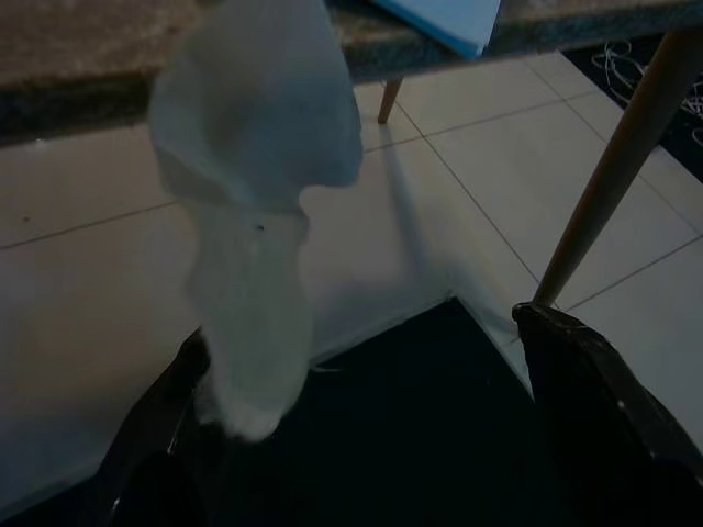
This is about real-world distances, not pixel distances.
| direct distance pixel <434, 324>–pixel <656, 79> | 52.1 cm |
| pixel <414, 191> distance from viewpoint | 98.8 cm |
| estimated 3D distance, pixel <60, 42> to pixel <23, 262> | 87.1 cm |
